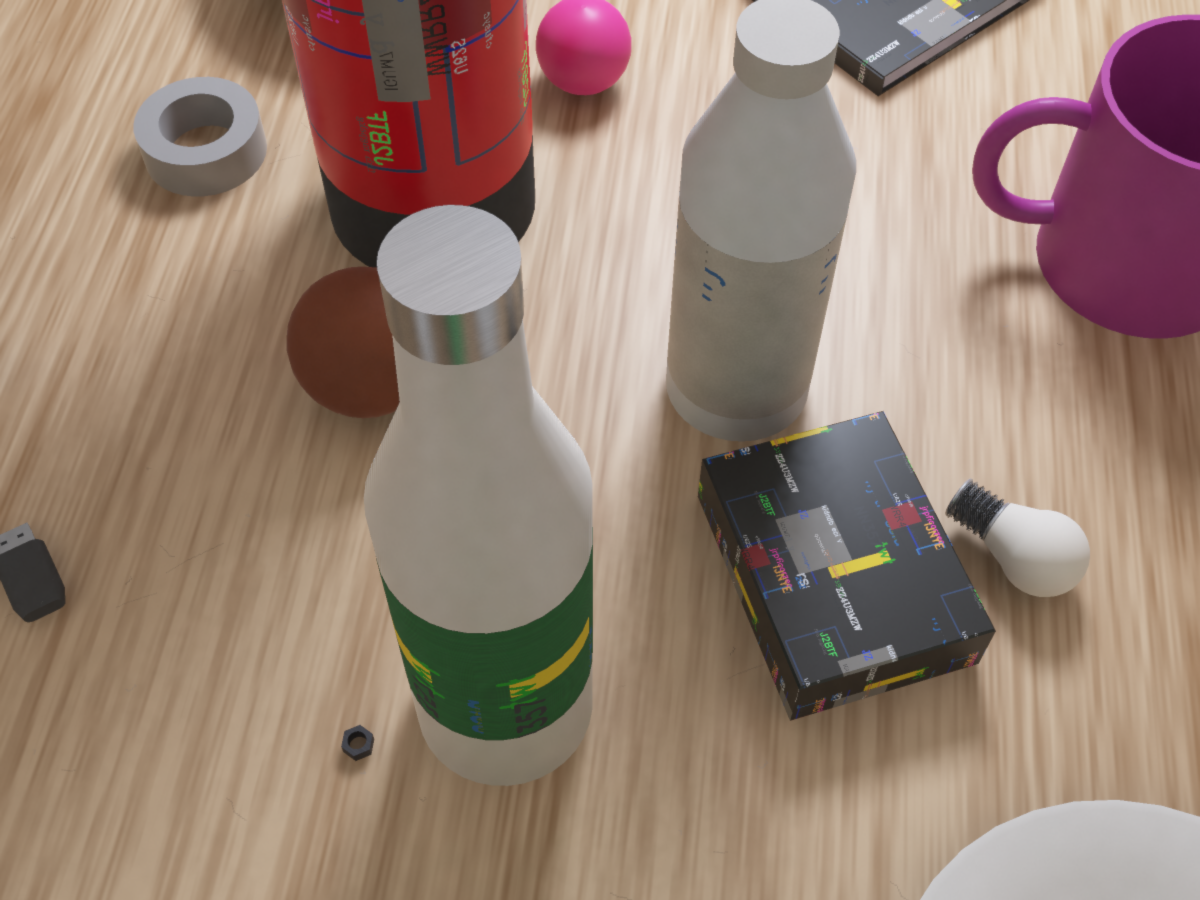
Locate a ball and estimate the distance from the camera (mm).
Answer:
(345,345), 515 mm

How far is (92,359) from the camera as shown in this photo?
574 millimetres

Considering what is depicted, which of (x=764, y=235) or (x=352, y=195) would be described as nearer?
(x=764, y=235)

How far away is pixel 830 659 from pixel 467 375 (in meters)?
0.210

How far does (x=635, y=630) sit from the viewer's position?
20.08 inches

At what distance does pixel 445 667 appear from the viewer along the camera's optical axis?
15.97 inches

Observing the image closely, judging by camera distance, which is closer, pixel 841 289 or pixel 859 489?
pixel 859 489

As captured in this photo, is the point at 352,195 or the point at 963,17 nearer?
the point at 352,195

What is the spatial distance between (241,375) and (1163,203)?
353 millimetres

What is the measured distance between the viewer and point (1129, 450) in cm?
55.2

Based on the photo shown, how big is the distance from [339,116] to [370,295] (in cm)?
6.8

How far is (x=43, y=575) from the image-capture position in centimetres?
51.2

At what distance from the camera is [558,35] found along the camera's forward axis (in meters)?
0.624

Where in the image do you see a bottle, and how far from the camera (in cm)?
(480, 509), 34.7 cm

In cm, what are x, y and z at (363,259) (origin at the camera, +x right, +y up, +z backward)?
(-9.8, 7.9, -59.9)

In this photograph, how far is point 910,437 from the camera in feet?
1.821

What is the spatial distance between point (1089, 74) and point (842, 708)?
0.342m

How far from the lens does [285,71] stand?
2.177ft

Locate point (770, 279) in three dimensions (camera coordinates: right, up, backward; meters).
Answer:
(0.056, 0.056, -0.473)
